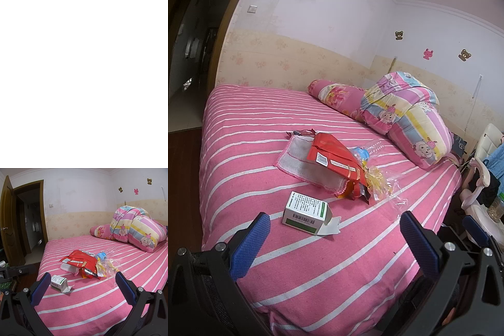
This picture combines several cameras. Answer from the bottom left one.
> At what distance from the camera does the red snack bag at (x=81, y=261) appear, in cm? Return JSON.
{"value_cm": 34.2}
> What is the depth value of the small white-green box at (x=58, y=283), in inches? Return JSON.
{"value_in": 10.7}
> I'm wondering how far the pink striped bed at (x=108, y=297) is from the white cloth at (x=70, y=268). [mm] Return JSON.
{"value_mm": 268}
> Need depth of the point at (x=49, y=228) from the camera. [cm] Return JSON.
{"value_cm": 163.4}
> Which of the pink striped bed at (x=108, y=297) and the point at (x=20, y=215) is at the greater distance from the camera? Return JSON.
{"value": "point at (x=20, y=215)"}
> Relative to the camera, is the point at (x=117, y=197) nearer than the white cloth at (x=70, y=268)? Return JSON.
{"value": false}
